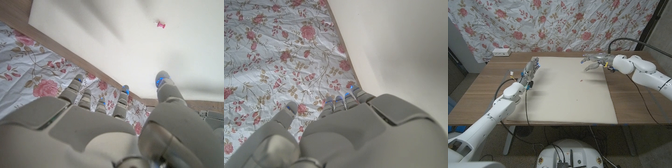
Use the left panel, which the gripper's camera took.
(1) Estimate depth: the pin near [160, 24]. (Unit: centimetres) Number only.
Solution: 19.5
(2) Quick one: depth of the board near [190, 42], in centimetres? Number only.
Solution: 21.0
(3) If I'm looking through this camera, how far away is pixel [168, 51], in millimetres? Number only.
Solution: 250
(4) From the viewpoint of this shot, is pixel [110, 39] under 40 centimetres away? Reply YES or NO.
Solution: YES
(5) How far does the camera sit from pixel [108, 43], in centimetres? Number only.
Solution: 28.8
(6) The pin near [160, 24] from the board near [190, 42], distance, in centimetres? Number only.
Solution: 7.7
